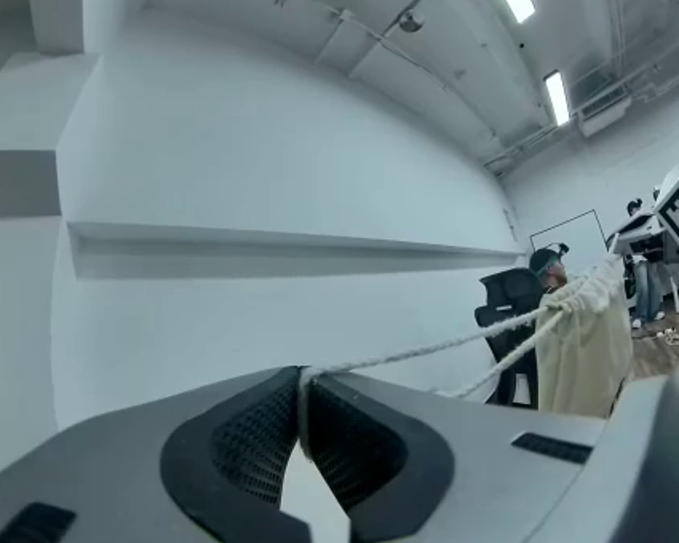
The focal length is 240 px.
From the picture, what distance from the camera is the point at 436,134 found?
268.6 cm

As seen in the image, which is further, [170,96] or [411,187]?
[411,187]

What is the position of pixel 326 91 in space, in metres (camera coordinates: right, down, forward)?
(-0.052, -1.323, 1.514)

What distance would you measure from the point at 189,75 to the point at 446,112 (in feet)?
9.13

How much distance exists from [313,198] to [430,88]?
2123 mm

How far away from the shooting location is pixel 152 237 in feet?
2.39

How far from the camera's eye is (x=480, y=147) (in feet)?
10.91

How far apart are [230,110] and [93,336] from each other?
1168mm

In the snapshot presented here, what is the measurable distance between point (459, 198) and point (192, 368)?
2.71 metres

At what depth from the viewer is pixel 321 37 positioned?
1389 mm

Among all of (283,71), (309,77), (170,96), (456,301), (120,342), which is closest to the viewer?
(120,342)

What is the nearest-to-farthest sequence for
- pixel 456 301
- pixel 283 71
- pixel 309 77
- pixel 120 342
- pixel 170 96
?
pixel 120 342, pixel 170 96, pixel 283 71, pixel 309 77, pixel 456 301

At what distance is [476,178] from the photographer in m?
3.19

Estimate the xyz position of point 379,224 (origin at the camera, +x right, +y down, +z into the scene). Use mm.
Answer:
(242, -279, 1437)

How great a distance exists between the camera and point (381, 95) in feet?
6.79

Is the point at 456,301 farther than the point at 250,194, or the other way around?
the point at 456,301

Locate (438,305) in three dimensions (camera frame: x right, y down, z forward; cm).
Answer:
(77.9, 27.3, 188.5)

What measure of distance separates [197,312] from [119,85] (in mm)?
1109

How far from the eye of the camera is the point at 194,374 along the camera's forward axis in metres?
0.76

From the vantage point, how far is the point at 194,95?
33.70 inches

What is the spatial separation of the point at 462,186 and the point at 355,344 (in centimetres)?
235.8

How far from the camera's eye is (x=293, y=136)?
3.891ft

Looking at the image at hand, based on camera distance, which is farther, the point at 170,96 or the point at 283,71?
the point at 283,71
